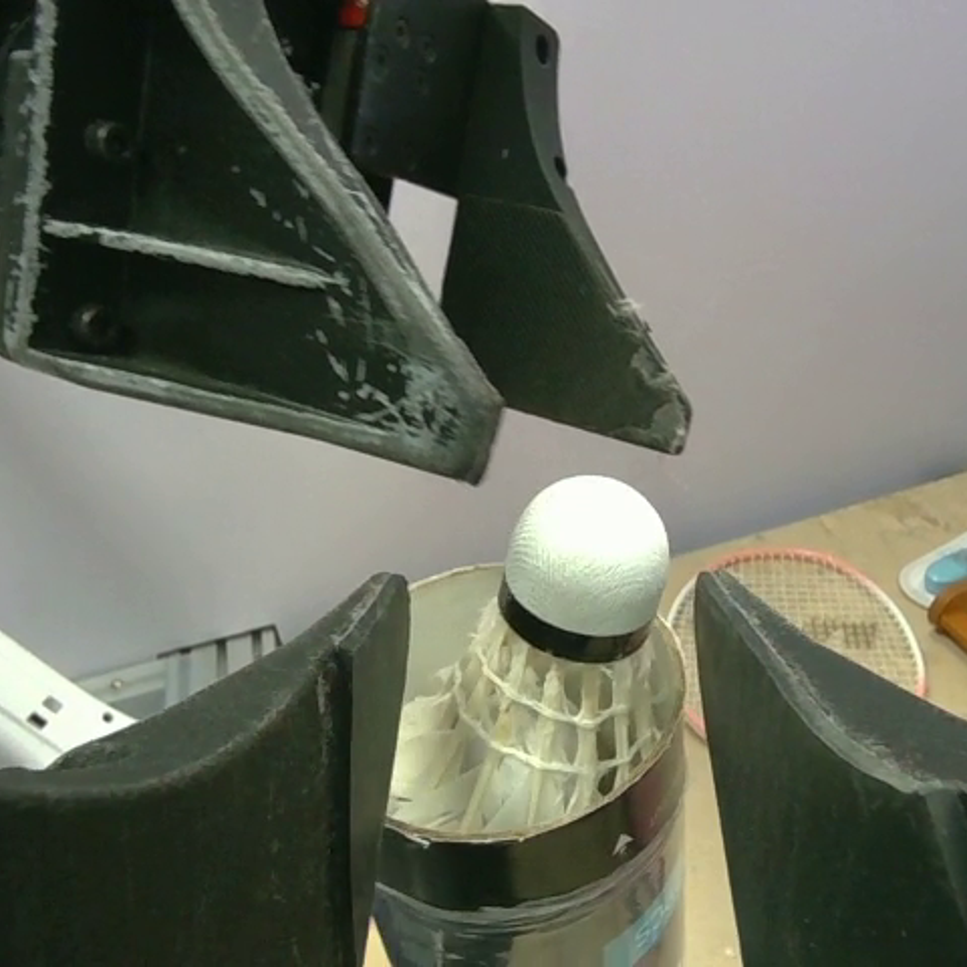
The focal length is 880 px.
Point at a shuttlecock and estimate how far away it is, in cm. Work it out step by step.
Pixel: (540, 720)
Opposite edges: (476, 631), (662, 744)
Span in the image = sqrt((662 - 476)**2 + (744 - 631)**2) = 218 px
True span ~ 3.4 cm
Depth = focal length * true span / span in the image = 880 * 3.4 / 218 = 13.7 cm
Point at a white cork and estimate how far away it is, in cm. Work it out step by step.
Pixel: (589, 544)
Opposite edges: (512, 535), (666, 574)
Span in the image = sqrt((666 - 512)**2 + (574 - 535)**2) = 159 px
True span ~ 2.4 cm
Depth = focal length * true span / span in the image = 880 * 2.4 / 159 = 13.3 cm
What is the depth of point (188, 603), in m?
0.724
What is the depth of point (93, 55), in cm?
13.3
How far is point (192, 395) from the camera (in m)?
0.137
